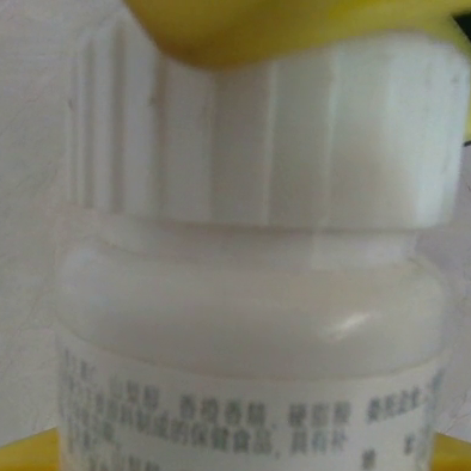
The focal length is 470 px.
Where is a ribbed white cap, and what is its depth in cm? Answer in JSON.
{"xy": [341, 135], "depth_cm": 4.7}
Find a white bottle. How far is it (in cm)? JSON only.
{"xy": [252, 311], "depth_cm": 4.7}
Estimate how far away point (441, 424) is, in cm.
29.1
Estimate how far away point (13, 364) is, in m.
0.29
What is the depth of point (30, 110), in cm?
38.0
